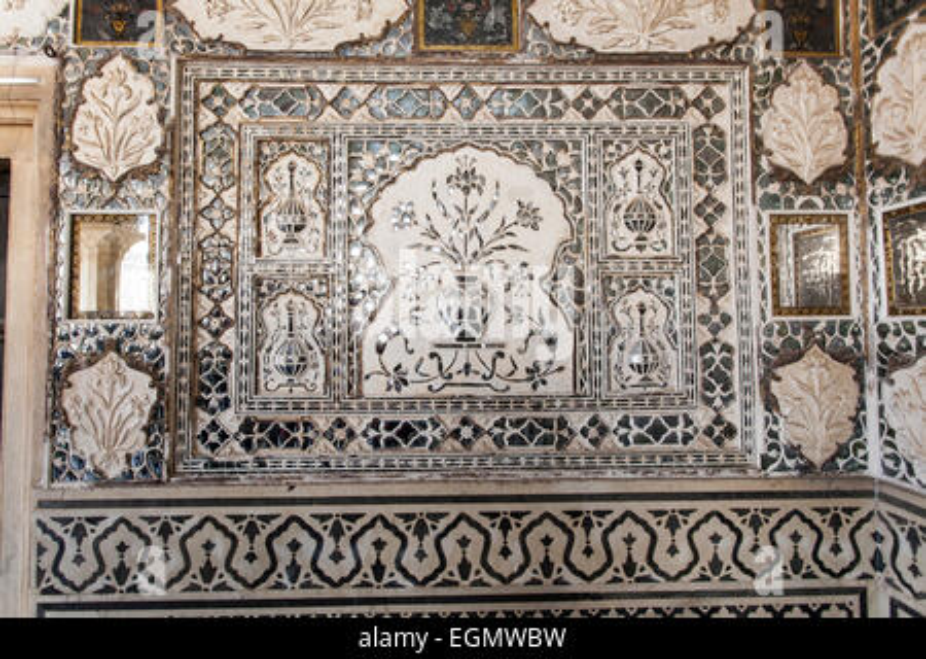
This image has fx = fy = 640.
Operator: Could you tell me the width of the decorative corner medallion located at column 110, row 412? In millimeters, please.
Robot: The width across the decorative corner medallion located at column 110, row 412 works out to 213 millimeters.
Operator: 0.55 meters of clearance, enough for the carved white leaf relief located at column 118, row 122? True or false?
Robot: true
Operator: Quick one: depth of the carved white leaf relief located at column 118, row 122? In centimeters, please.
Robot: The distance from the camera to the carved white leaf relief located at column 118, row 122 is 164.6 centimeters.
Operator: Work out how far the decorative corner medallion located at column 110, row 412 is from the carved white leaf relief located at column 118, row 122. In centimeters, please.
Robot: A straight line from the decorative corner medallion located at column 110, row 412 to the carved white leaf relief located at column 118, row 122 would be 74.2 centimeters long.
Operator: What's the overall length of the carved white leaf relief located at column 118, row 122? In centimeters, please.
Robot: Tip to tip, the carved white leaf relief located at column 118, row 122 measures about 31.4 centimeters.
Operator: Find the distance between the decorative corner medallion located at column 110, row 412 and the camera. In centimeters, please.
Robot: The decorative corner medallion located at column 110, row 412 lies at roughly 161.3 centimeters from the camera.
